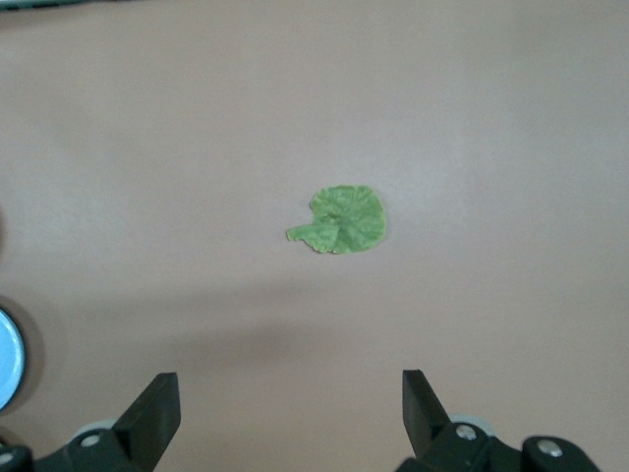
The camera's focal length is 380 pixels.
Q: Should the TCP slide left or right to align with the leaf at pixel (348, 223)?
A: right
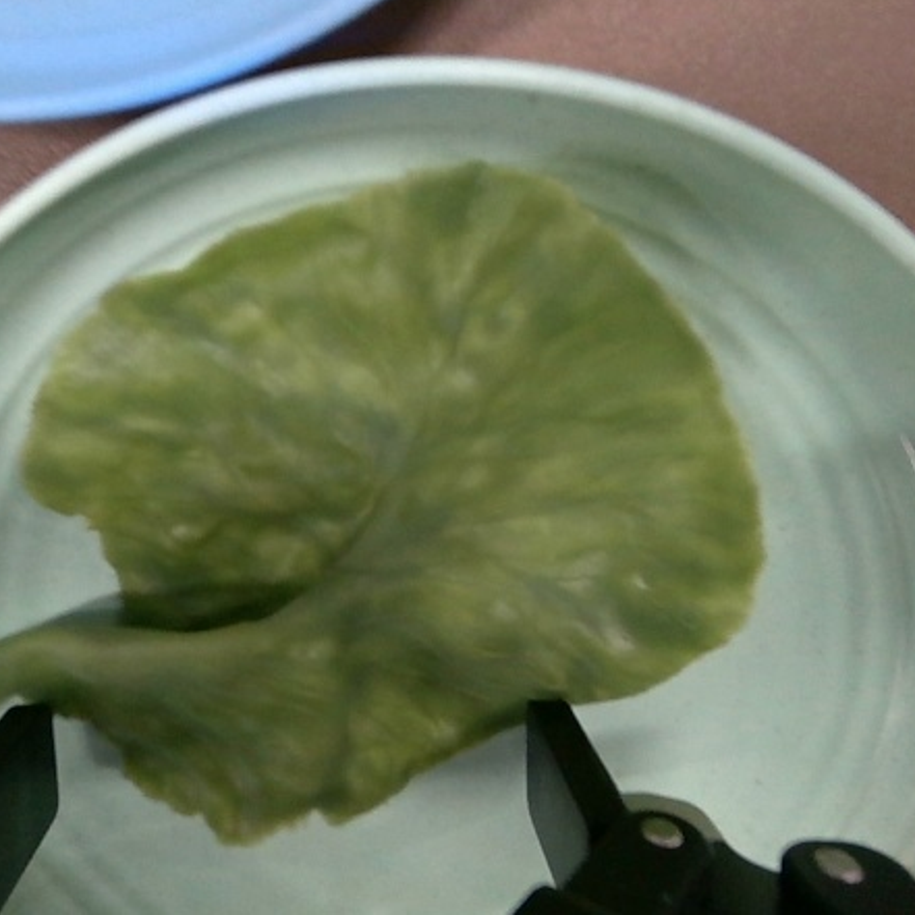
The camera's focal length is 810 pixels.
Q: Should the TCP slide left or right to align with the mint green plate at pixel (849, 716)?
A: right
